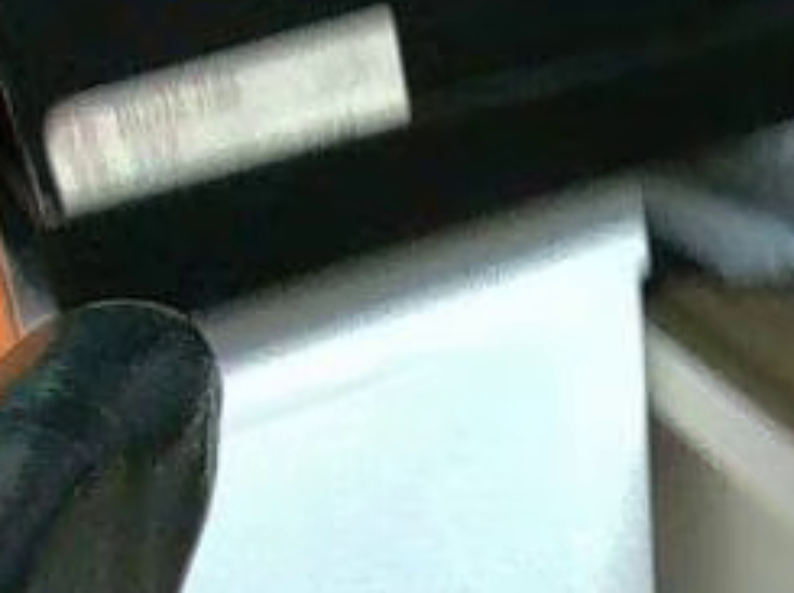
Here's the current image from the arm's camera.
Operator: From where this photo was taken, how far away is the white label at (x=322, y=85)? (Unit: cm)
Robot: About 26.7 cm from the camera.
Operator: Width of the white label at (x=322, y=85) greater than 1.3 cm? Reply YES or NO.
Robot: YES
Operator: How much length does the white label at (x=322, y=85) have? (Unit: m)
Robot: I'd put the white label at (x=322, y=85) at 0.072 m.
